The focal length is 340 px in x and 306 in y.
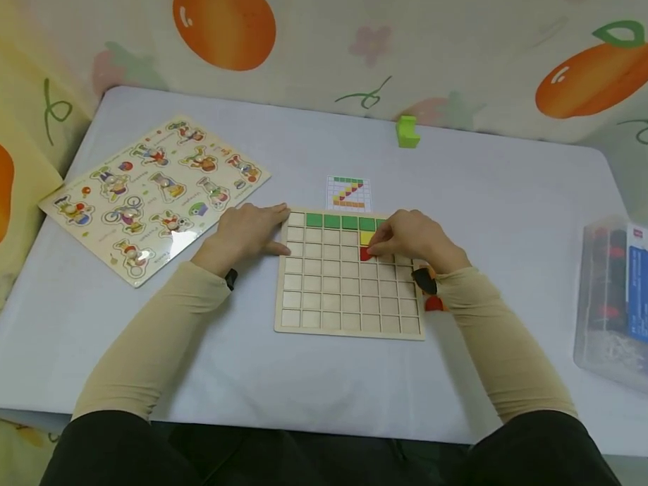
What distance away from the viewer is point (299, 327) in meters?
0.486

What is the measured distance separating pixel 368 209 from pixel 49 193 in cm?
51.5

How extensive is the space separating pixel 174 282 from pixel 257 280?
15.0 centimetres

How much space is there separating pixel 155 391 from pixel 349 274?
0.312 metres

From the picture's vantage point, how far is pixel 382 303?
1.719ft

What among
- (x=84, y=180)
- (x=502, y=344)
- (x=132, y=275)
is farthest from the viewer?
(x=84, y=180)

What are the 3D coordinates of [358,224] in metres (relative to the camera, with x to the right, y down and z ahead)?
(0.057, -0.035, 0.578)

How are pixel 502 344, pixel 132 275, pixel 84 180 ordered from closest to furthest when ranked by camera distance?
pixel 502 344 → pixel 132 275 → pixel 84 180

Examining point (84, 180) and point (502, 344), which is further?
point (84, 180)

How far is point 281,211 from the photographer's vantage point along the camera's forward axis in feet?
1.789

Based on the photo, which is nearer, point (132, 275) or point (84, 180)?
point (132, 275)

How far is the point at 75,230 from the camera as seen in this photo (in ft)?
1.586

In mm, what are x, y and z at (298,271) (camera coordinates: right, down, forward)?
(-40, 49, 519)

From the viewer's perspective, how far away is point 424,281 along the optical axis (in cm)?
51.2

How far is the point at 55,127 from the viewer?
0.517 metres

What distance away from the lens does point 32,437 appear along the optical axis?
1.464ft

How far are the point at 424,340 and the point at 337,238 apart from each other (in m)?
0.213

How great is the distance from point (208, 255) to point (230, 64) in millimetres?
398

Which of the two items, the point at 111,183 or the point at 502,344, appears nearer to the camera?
the point at 502,344

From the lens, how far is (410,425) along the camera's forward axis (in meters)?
0.457

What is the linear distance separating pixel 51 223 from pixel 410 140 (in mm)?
628

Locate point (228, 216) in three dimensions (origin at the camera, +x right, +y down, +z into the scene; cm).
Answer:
(-13.3, -4.1, 46.3)

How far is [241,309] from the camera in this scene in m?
0.483
